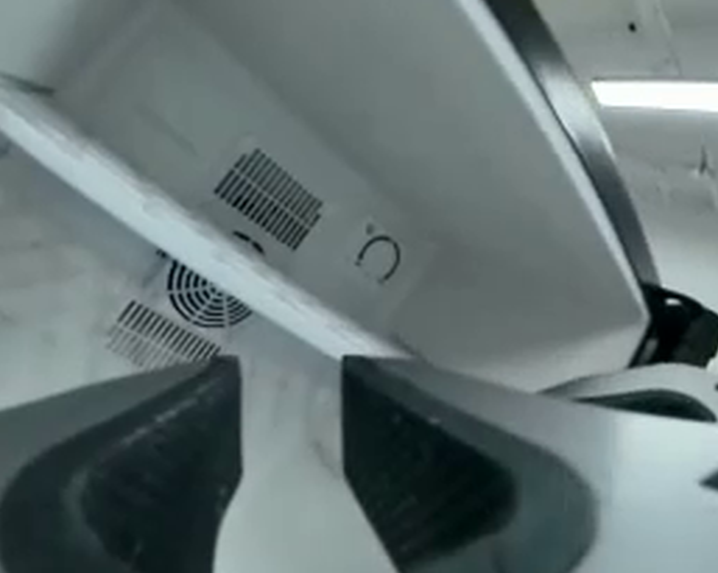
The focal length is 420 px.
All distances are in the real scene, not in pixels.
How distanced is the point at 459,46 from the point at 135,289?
0.883 feet

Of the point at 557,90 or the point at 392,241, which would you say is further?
the point at 392,241

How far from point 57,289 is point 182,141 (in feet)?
0.46

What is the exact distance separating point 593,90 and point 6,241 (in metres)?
2.82

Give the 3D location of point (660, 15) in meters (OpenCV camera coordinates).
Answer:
(1.670, -1.274, 1.711)

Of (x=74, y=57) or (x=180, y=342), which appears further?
(x=180, y=342)

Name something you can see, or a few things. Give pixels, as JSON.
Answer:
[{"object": "shelf", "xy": [132, 211]}]

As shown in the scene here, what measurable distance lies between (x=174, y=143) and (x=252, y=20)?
0.379ft

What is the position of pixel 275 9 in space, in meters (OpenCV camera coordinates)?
(-0.036, -0.125, 0.161)

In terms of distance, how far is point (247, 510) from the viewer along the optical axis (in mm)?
412

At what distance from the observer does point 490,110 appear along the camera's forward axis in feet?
0.51

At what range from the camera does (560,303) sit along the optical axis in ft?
1.02

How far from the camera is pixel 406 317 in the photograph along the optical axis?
0.42 metres

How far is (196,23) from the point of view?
22.8cm

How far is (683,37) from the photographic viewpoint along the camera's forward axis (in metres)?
2.06

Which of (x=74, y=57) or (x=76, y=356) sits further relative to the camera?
(x=76, y=356)

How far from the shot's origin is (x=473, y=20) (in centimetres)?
11.3

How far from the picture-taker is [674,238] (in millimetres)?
3072
